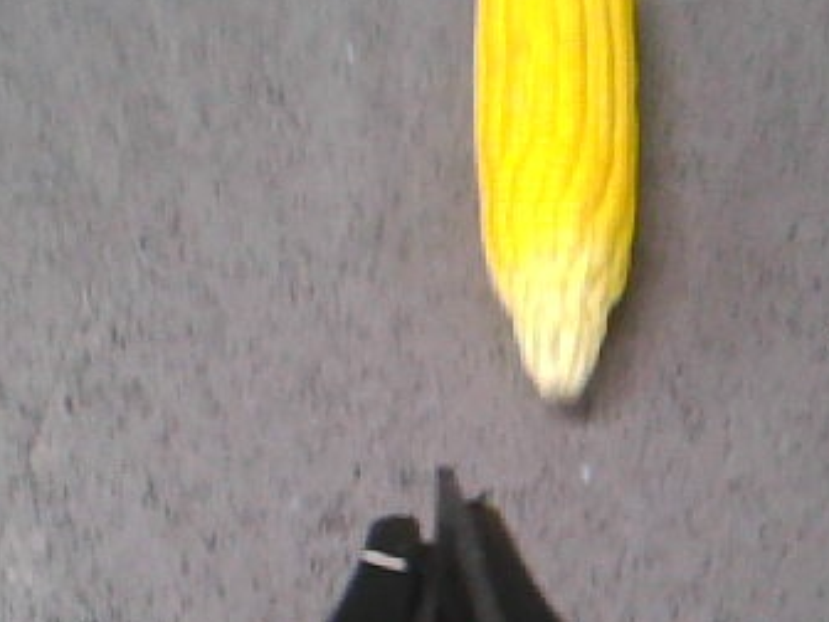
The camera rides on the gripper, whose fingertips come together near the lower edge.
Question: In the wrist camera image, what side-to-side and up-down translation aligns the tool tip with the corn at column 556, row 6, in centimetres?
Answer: You'd go 4 centimeters to the right and 2 centimeters up.

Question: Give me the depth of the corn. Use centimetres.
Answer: Estimated at 37 centimeters.

